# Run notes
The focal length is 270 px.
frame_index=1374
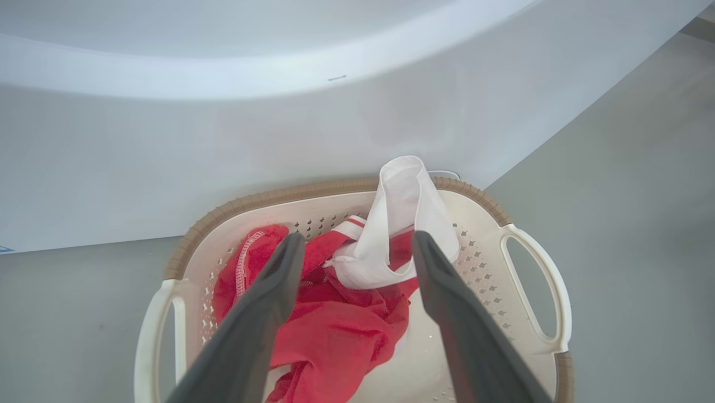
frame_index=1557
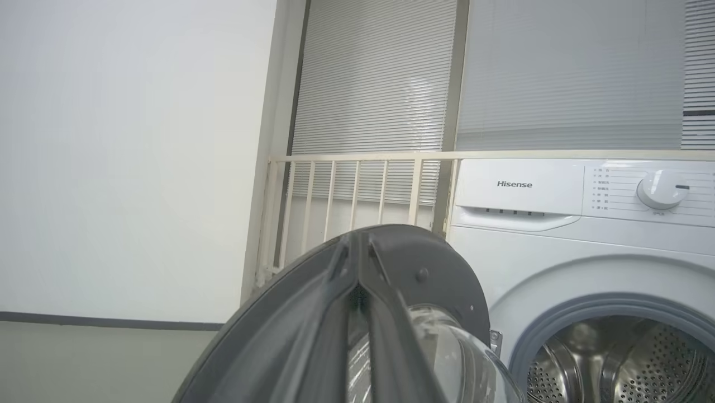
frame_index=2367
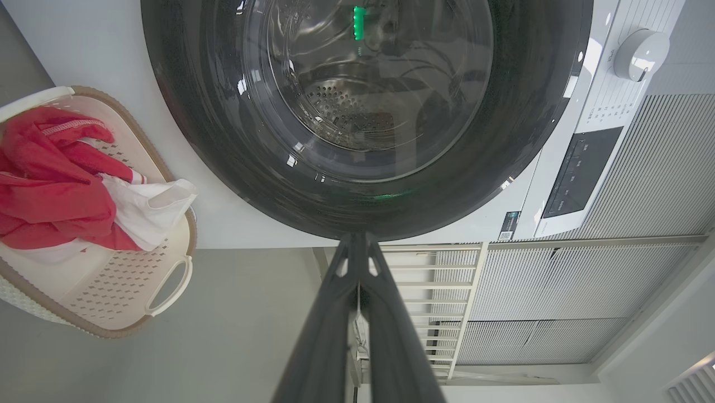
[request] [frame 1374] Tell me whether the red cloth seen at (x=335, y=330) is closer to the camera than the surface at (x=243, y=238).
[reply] Yes
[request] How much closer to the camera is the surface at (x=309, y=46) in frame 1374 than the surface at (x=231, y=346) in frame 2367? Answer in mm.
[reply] 696
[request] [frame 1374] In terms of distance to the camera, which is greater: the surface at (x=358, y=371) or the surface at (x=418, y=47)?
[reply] surface at (x=358, y=371)
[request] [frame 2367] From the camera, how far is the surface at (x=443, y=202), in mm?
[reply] 411
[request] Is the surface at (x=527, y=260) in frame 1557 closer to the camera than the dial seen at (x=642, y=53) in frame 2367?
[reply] No
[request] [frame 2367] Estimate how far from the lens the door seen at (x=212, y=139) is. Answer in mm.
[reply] 369
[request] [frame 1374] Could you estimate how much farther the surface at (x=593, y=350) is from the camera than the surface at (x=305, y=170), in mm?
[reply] 151
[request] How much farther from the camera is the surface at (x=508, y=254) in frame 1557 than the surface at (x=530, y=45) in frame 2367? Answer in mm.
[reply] 195
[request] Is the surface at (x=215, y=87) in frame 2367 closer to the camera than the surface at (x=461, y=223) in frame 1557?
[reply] Yes
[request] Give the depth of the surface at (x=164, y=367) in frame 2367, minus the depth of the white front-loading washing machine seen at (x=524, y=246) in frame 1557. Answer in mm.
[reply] 108
